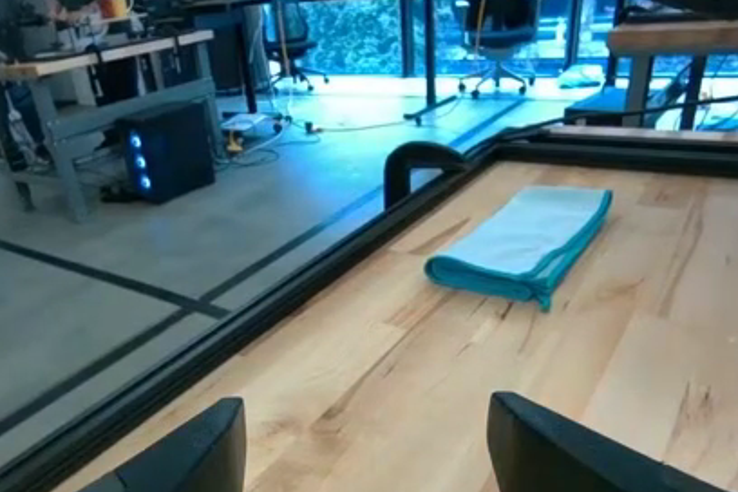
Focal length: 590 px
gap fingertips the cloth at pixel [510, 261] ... 396 mm
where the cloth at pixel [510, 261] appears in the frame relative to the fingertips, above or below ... above
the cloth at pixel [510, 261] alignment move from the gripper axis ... 150 mm to the right; 61 mm down
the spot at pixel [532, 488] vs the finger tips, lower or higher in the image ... lower
